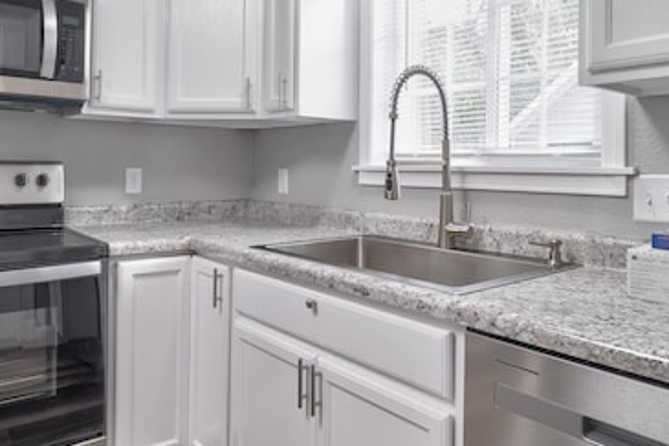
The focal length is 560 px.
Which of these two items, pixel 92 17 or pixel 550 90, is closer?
pixel 550 90

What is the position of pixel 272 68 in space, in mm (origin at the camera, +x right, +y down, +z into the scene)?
(-260, -643, 2264)

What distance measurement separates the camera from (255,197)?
296 cm

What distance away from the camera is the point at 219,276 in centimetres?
195

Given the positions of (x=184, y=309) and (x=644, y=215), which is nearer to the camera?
(x=644, y=215)

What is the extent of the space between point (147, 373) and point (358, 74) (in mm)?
1439

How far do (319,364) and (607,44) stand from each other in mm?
1055

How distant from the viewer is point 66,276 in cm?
177

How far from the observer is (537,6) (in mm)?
1792

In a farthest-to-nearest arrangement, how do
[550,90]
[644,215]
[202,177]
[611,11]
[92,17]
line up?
[202,177] > [92,17] > [550,90] > [644,215] > [611,11]

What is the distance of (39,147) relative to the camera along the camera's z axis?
7.55 feet

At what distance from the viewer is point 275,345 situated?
168cm

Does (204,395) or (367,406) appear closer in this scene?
(367,406)

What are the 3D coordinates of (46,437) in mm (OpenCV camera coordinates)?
(-909, 671, 1793)

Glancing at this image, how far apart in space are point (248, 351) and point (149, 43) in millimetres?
1340

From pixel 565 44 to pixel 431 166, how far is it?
60 cm

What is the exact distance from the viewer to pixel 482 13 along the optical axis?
1962mm

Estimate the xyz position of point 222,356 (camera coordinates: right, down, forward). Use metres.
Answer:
(-0.39, 0.46, 1.95)

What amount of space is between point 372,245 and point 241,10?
1.14 m

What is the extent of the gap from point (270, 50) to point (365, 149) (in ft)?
1.89

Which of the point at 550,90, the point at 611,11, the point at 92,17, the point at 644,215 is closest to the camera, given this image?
the point at 611,11

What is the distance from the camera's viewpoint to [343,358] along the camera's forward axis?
4.82 feet

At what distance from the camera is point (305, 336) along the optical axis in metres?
1.58
